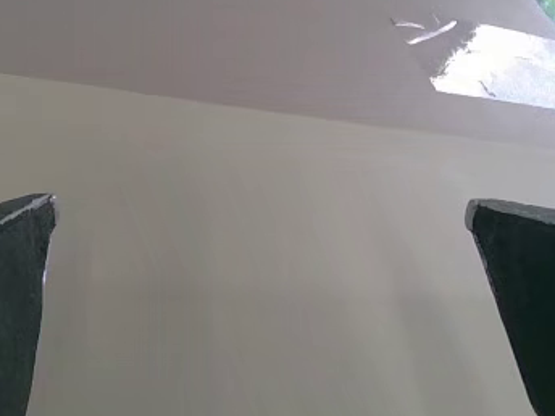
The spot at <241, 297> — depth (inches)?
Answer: Approximately 5.7 in
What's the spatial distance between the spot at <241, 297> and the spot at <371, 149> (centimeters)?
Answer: Approximately 8.3 cm
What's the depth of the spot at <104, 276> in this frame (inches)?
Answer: Approximately 5.2 in
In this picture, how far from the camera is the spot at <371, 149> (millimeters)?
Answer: Approximately 207 mm
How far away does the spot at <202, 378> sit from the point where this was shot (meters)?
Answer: Approximately 0.128 m
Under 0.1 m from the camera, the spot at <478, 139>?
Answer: No
